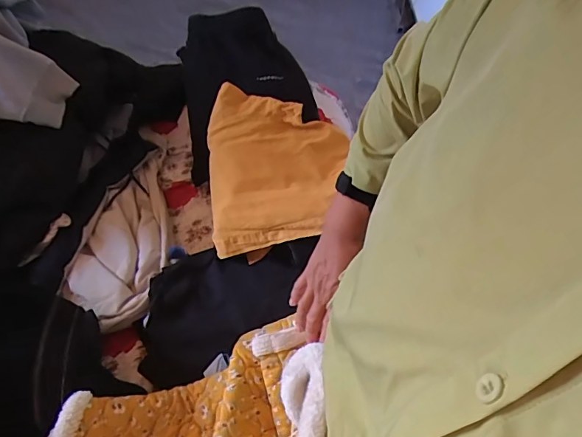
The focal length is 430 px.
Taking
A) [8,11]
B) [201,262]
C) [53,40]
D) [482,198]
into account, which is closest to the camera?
[482,198]

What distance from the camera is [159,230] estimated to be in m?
0.89

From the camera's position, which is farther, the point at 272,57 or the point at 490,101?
the point at 272,57

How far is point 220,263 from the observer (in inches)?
30.37

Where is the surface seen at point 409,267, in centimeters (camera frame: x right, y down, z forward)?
(6.5, 2.7, 23.4)

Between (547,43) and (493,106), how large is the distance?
0.118ft

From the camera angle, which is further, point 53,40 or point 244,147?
point 53,40

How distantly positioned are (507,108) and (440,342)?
0.12m

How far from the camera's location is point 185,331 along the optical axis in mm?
695

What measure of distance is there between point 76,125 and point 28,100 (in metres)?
0.10

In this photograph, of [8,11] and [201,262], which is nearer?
[201,262]

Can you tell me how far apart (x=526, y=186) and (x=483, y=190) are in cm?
2.2

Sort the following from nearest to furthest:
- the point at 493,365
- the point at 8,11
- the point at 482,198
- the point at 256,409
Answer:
1. the point at 493,365
2. the point at 482,198
3. the point at 256,409
4. the point at 8,11

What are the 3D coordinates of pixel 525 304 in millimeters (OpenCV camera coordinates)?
(94, 34, 171)

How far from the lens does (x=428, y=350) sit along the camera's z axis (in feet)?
0.69

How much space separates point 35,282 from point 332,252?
1.614ft

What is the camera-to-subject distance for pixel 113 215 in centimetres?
87.8

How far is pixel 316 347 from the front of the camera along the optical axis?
0.43 meters

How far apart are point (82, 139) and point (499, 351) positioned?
942 millimetres

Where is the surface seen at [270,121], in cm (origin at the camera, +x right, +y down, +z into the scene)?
(-4.1, -19.0, 83.7)

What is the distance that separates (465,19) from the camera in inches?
11.04

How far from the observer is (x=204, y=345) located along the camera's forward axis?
0.68m

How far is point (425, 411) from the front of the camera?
0.666 ft
